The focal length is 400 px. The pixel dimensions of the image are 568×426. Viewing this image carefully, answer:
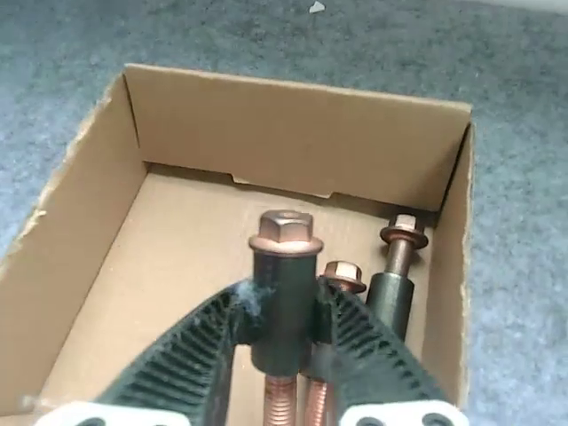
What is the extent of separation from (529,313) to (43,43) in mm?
327

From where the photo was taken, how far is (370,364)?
0.090 meters

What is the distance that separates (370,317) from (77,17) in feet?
0.972

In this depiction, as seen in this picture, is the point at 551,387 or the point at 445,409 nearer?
the point at 445,409

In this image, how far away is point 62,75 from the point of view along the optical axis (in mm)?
254

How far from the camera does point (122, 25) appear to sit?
273 mm

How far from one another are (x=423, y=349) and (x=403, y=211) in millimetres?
63

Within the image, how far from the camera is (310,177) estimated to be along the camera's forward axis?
187 mm

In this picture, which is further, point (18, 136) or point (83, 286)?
point (18, 136)

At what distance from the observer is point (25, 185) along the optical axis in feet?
0.706

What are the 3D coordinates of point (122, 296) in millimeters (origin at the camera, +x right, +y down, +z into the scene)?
(-77, 37, 180)

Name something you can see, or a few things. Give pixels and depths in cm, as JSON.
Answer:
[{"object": "black sleeve", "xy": [282, 311], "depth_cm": 11.0}, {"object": "copper bolt", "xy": [285, 232], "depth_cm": 10.6}, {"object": "cardboard box", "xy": [292, 133], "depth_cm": 17.4}]

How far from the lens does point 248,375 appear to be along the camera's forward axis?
0.161 metres

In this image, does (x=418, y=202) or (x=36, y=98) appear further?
(x=36, y=98)

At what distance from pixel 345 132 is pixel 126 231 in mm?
115

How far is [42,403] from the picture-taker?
15.9 cm

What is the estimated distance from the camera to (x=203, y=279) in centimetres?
18.1

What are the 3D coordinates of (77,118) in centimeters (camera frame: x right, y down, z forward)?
(-12.7, -5.6, 23.6)
